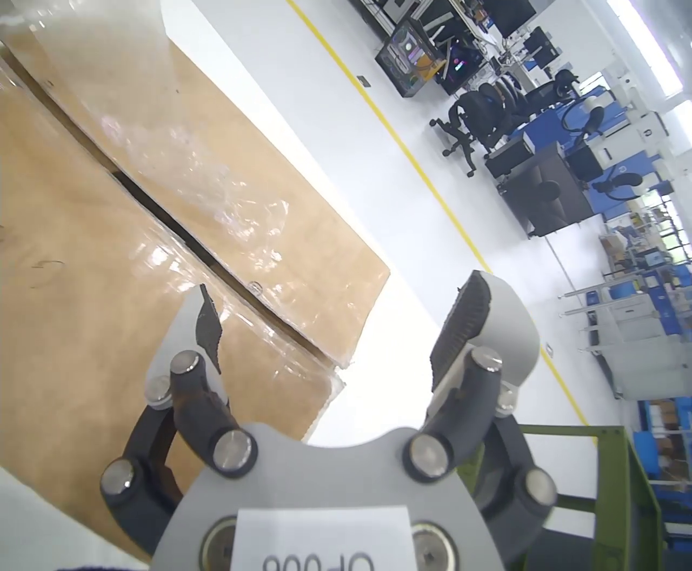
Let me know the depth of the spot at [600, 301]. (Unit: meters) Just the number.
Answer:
2.90
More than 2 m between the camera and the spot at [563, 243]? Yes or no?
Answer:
yes
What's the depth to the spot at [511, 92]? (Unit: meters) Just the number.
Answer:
2.15
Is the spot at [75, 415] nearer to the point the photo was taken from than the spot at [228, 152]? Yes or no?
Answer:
yes
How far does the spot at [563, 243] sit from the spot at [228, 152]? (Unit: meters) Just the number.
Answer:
5.08
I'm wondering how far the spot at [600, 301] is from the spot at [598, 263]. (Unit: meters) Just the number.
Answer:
2.24
